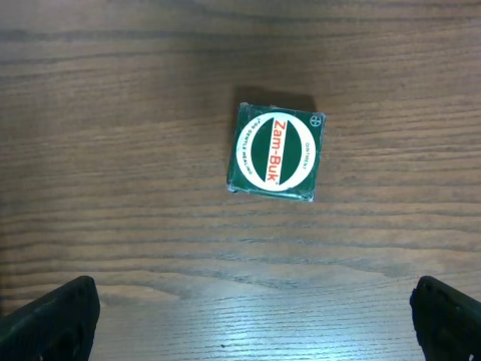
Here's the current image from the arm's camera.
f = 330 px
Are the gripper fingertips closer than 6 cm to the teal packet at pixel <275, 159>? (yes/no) no
